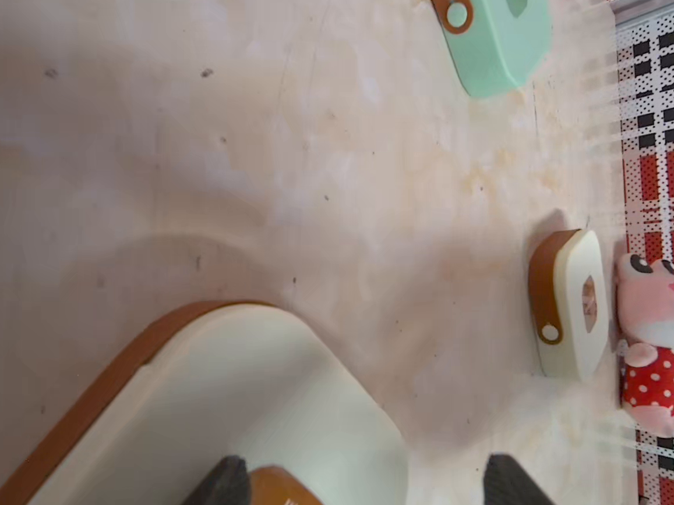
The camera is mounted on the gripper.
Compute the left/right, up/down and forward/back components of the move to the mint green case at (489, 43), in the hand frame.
right: 6.9 centimeters / up: 8.8 centimeters / forward: 18.0 centimeters

